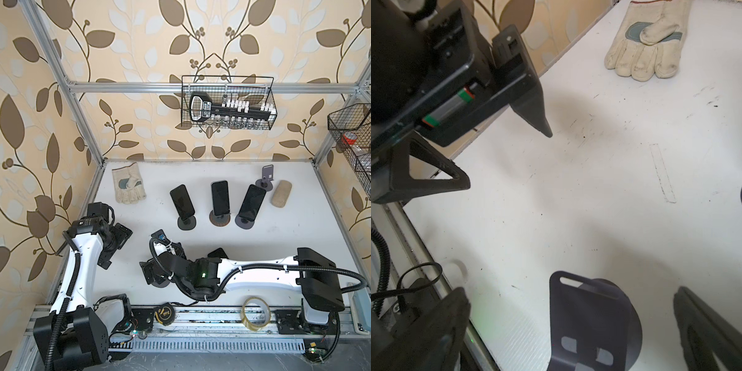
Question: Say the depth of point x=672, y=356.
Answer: The depth of point x=672, y=356 is 19.1 centimeters.

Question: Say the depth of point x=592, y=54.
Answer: The depth of point x=592, y=54 is 44.6 centimeters.

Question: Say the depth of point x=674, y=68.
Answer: The depth of point x=674, y=68 is 35.0 centimeters.

